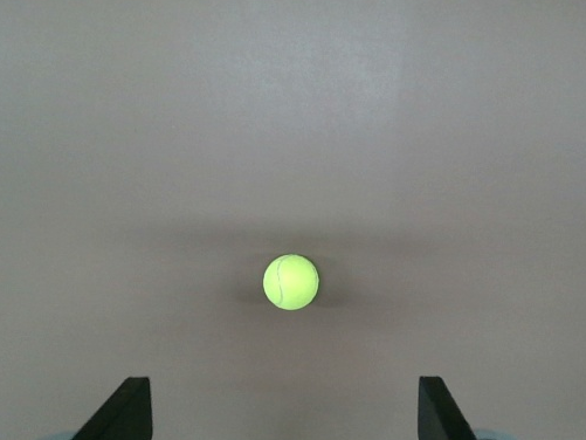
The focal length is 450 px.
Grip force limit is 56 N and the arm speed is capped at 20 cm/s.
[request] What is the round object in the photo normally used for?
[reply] It is normally hit back and forth with rackets in a game of tennis.
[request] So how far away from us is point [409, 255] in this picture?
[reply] 56.6 centimeters
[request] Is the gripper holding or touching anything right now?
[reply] No, the gripper's fingers are open and empty.
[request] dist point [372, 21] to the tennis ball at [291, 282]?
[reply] 31.1 centimeters
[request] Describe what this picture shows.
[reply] A yellow-green tennis ball sits on a plain grey surface, with two dark gripper fingers at the bottom edge of the view.
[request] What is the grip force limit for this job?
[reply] 56 N
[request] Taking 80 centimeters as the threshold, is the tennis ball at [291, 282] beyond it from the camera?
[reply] No
